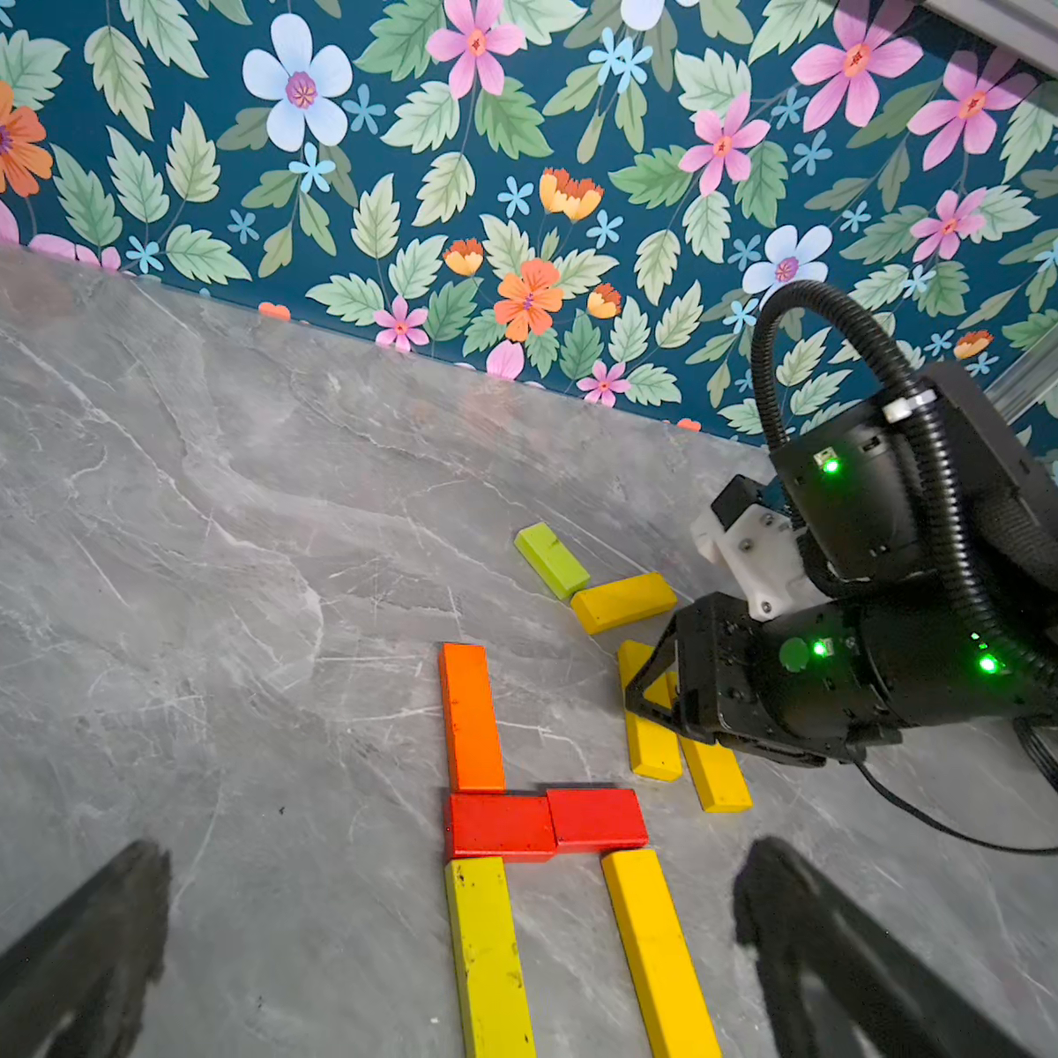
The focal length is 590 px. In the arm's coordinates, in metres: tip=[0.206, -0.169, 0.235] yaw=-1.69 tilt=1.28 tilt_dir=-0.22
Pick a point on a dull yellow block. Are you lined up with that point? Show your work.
Dull yellow block: pixel (628, 600)
Spot straight below the gripper: (286, 1055)
Error right in the image ≈ 0.203 m
Error up in the image ≈ 0.263 m
Image right, in the arm's axes = (cos(yaw), sin(yaw)) = (cos(-1.69), sin(-1.69)) = (-0.119, -0.993)
Image up, in the arm's axes = (-sin(yaw), cos(yaw)) = (0.993, -0.119)
Move = error right × image right + error up × image up = 0.203 × (-0.119, -0.993) + 0.263 × (0.993, -0.119) = (0.237, -0.233) m
Goal = tip + move = (0.206, -0.169) + (0.237, -0.233) = (0.443, -0.402) m
Length of the move = √(0.237² + (-0.233)²) = 0.332 m
Lined up (within 0.02 m)? 0.332 ≥ 0.02, so no
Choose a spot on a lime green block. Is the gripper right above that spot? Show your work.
Lime green block: pixel (539, 545)
Spot straight below the gripper: (286, 1055)
Error right in the image ≈ 0.131 m
Error up in the image ≈ 0.299 m
Image right, in the arm's axes = (cos(yaw), sin(yaw)) = (cos(-1.69), sin(-1.69)) = (-0.119, -0.993)
Image up, in the arm's axes = (-sin(yaw), cos(yaw)) = (0.993, -0.119)
Move = error right × image right + error up × image up = 0.131 × (-0.119, -0.993) + 0.299 × (0.993, -0.119) = (0.281, -0.166) m
Goal = tip + move = (0.206, -0.169) + (0.281, -0.166) = (0.487, -0.335) m
Length of the move = √(0.281² + (-0.166)²) = 0.326 m
Lined up (within 0.02 m)? 0.326 ≥ 0.02, so no
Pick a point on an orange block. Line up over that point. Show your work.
Orange block: pixel (469, 707)
Spot straight below the gripper: (286, 1055)
Error right in the image ≈ 0.073 m
Error up in the image ≈ 0.155 m
Image right, in the arm's axes = (cos(yaw), sin(yaw)) = (cos(-1.69), sin(-1.69)) = (-0.119, -0.993)
Image up, in the arm's axes = (-sin(yaw), cos(yaw)) = (0.993, -0.119)
Move = error right × image right + error up × image up = 0.073 × (-0.119, -0.993) + 0.155 × (0.993, -0.119) = (0.145, -0.091) m
Goal = tip + move = (0.206, -0.169) + (0.145, -0.091) = (0.351, -0.260) m
Length of the move = √(0.145² + (-0.091)²) = 0.171 m
Lined up already (within 0.02 m)? 0.171 ≥ 0.02, so no
